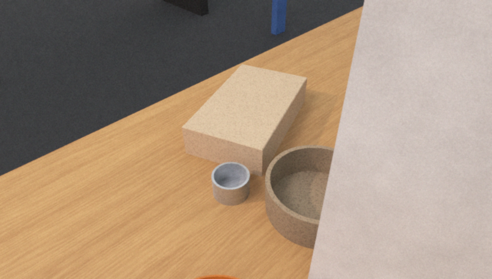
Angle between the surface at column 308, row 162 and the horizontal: 88°
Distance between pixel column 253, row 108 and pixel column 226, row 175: 3.1 inches
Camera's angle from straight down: 50°
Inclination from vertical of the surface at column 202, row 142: 0°
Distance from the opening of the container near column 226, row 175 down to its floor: 0.7 inches
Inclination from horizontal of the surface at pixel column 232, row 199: 90°
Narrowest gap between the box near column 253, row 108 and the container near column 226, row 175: 0.4 inches
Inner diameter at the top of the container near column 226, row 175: 1.2 inches
